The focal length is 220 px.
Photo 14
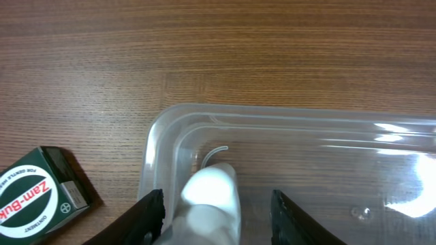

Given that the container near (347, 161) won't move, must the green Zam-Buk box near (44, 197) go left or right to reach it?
right
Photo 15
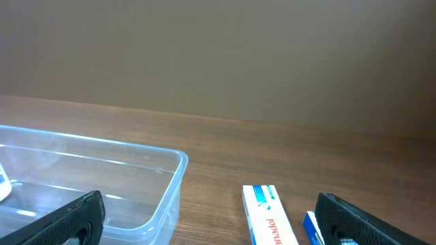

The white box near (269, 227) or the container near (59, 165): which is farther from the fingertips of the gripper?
the container
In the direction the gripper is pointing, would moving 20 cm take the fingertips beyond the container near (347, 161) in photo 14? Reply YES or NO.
YES
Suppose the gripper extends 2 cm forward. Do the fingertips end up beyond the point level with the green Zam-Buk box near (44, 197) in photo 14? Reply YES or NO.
NO
